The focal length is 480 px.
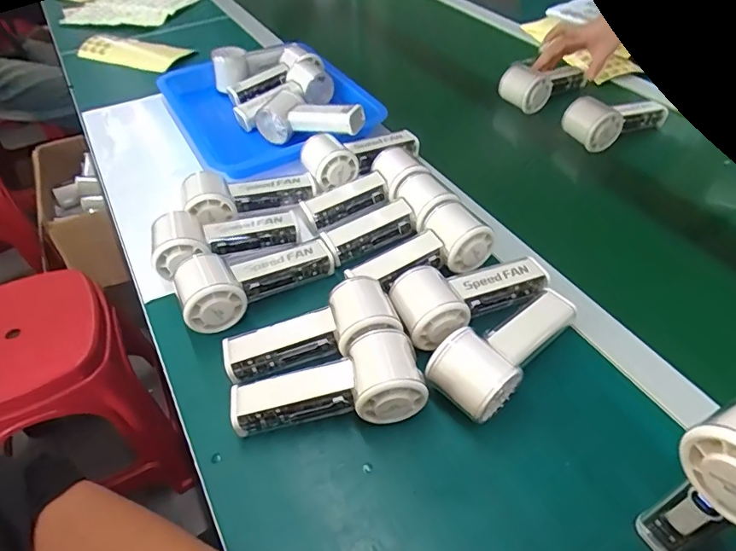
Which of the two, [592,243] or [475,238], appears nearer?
[475,238]

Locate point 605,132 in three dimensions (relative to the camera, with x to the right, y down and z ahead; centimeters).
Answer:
(30.6, -18.4, 62.0)

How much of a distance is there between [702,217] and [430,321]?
1.608 ft

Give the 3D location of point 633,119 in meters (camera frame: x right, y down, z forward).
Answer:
(0.356, -0.208, 0.644)

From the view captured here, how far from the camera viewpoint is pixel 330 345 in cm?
43.0

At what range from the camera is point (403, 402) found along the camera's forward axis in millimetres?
375

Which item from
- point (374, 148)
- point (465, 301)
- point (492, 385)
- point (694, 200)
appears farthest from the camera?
point (694, 200)

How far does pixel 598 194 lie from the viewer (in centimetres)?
66.9

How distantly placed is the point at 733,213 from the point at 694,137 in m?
0.120

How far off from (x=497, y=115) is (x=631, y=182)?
22.1 cm

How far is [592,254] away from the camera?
0.699 m

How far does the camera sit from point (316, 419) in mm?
394

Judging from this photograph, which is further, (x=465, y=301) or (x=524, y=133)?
(x=524, y=133)

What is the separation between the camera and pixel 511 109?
730 mm

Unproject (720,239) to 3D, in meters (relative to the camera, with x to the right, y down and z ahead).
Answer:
(0.490, -0.050, 0.670)

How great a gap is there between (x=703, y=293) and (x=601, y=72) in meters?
0.359

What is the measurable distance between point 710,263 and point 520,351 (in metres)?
0.459

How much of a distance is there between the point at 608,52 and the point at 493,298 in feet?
1.698

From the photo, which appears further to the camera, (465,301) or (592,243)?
(592,243)

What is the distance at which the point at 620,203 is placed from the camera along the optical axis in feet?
2.206

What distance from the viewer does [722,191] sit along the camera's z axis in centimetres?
64.8

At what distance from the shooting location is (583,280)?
2.332 feet

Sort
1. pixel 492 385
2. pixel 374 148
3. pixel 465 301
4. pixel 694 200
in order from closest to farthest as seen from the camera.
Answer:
pixel 492 385 < pixel 465 301 < pixel 374 148 < pixel 694 200
